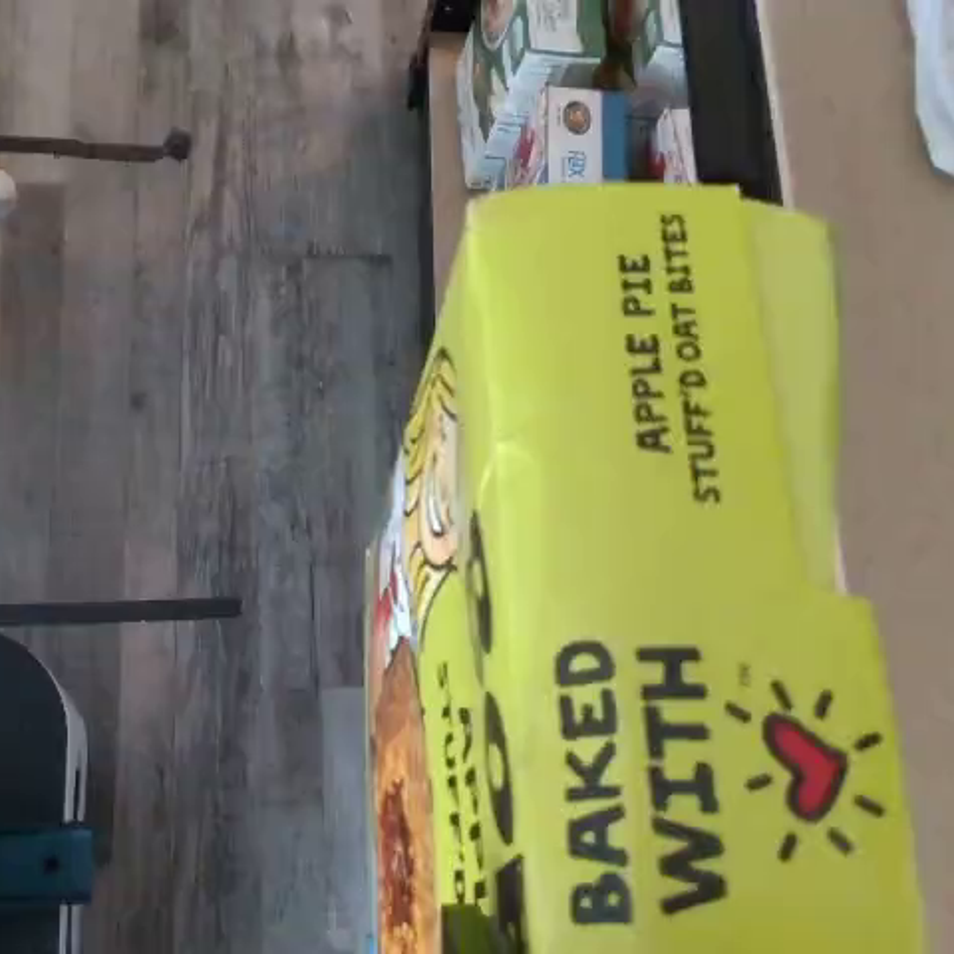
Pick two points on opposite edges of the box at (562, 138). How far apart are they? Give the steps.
Actual size ~ 8.9 cm
Endpoints: (519, 138), (627, 138)
Size in the image = 627 - 519 = 108 px
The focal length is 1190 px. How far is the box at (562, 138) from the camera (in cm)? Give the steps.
Distance = focal length * actual size / size in the image = 1190 * 8.9 / 108 = 98.1 cm
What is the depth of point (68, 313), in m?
1.141
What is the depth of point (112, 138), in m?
1.206
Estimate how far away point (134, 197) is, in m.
1.185
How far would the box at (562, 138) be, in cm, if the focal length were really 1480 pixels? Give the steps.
Distance = focal length * actual size / size in the image = 1480 * 8.9 / 108 = 122.0 cm
